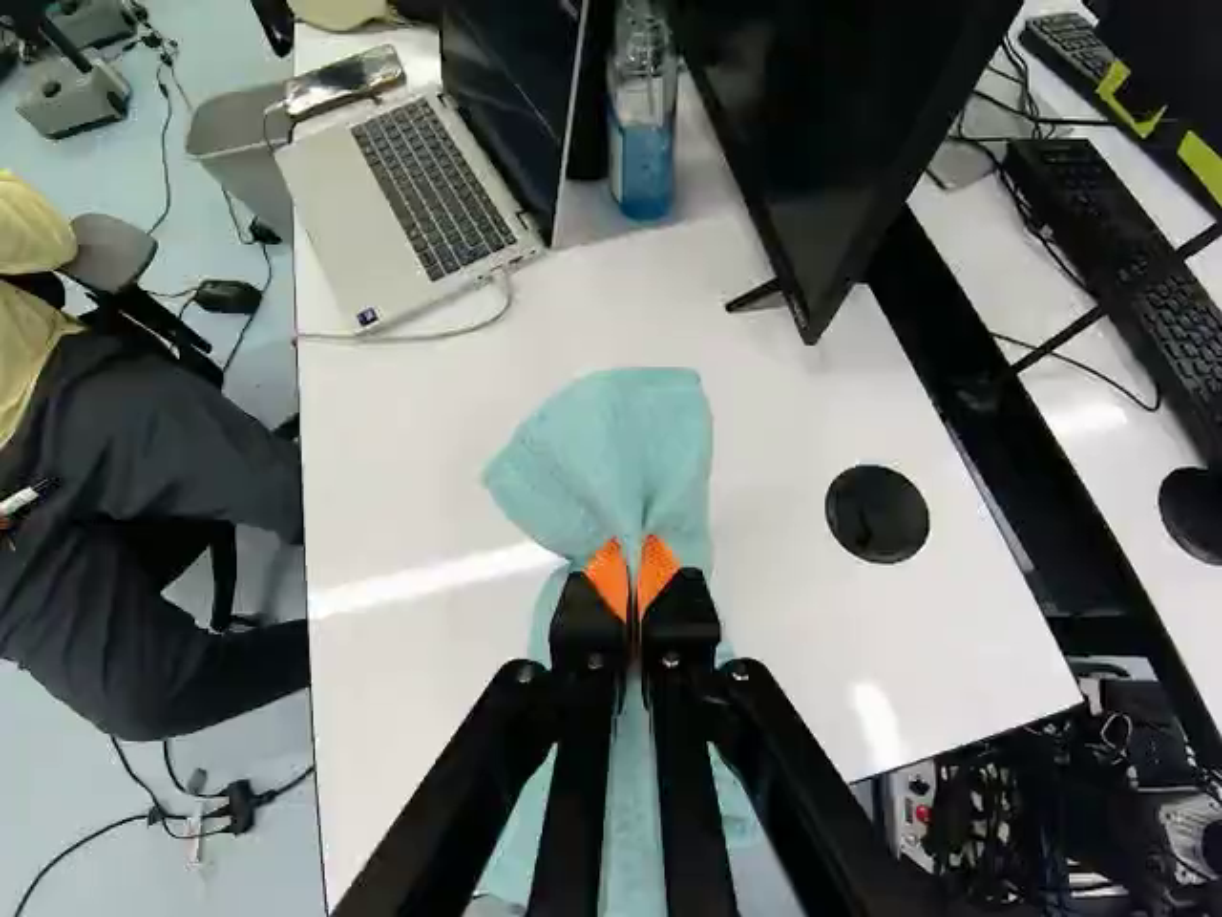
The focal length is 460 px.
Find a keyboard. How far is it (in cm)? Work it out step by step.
Pixel: (447, 214)
Edge pixels: (393, 207), (468, 166)
Span in the image = √((468 − 393)² + (207 − 166)²) = 85 px
Physical span ≈ 9.9 cm
Distance = focal length × physical span / span in the image = 460 × 9.9 / 85 = 53.6 cm
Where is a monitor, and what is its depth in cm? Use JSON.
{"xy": [833, 96], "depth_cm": 29.8}
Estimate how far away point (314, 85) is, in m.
0.58
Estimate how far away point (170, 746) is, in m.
1.06
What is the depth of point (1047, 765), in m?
0.83
